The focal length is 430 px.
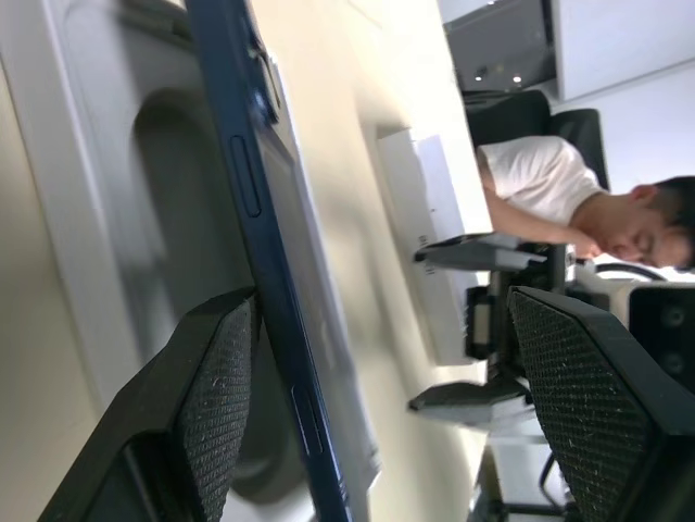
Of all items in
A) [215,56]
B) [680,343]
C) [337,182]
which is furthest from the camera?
[337,182]

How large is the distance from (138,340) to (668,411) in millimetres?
112

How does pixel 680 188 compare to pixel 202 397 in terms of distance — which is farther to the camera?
pixel 680 188

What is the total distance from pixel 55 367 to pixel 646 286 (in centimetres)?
21.7

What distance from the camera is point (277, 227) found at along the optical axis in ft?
0.311

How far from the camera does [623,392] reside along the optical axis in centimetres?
6.2

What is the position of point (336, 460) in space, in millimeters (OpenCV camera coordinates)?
(-3, 47, 101)

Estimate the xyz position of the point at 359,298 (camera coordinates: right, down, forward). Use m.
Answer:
(0.008, 0.023, 0.268)

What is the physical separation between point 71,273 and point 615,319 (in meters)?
0.124

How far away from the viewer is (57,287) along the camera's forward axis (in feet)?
0.354

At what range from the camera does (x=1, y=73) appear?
0.105 metres

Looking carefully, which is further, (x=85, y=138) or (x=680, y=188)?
(x=680, y=188)

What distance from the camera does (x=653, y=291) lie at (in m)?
0.180

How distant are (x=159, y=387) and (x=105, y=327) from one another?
0.193 ft

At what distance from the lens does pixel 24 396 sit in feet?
0.321

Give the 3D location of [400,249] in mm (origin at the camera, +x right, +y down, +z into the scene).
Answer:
(42, -10, 346)

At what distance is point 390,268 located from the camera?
0.322m

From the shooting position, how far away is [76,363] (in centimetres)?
10.8

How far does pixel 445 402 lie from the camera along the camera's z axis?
0.182m

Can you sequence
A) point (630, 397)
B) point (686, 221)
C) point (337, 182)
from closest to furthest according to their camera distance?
point (630, 397) < point (337, 182) < point (686, 221)

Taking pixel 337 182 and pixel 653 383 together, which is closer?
pixel 653 383

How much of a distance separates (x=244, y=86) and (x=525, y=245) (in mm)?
135

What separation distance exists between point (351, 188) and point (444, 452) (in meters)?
0.218
